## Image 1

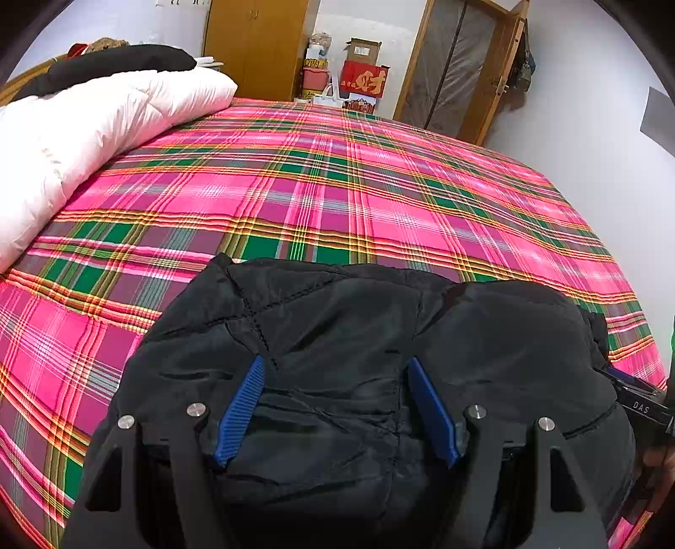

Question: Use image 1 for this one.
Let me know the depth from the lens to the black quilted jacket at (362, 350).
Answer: The black quilted jacket at (362, 350) sits about 5.6 in away.

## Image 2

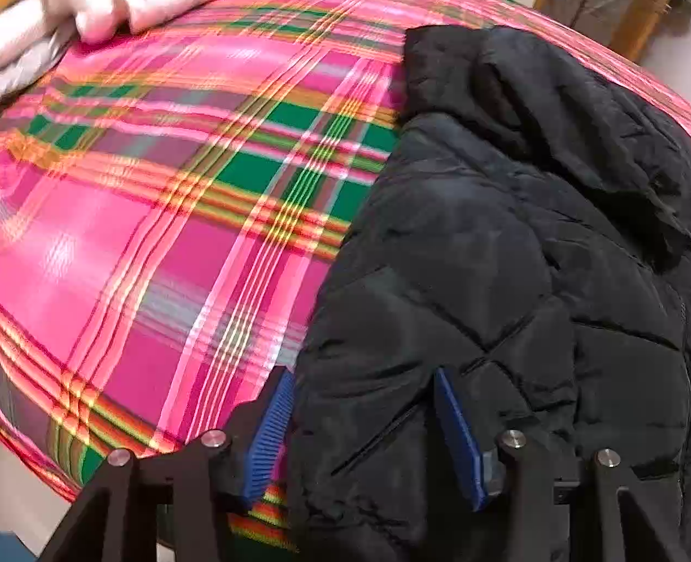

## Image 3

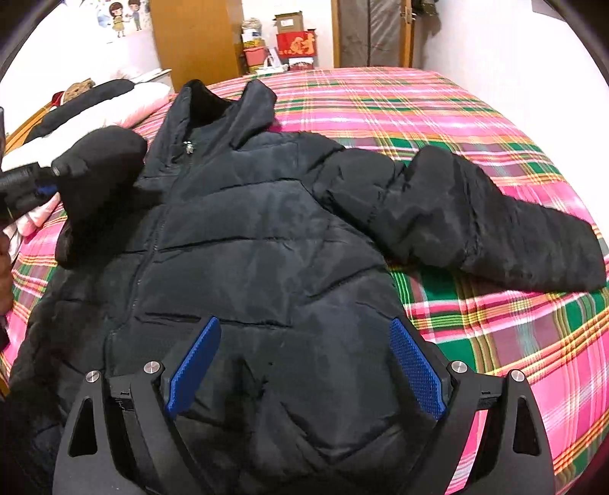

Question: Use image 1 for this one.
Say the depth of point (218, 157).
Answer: I'd say 15.4 in.

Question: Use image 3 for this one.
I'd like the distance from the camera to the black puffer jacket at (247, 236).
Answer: I'd estimate 8.3 in.

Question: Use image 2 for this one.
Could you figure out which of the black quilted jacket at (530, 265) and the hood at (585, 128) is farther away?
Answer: I'd go with the hood.

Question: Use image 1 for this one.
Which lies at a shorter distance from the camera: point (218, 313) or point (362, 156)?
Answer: It's point (218, 313).

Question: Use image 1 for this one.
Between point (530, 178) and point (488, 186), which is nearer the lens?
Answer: Point (488, 186) is in front.

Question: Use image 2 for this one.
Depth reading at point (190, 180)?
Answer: 7.9 in.

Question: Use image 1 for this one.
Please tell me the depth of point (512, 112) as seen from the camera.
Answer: Maybe 59.4 in.

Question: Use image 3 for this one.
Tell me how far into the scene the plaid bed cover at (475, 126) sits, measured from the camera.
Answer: Looks like 14.1 in.

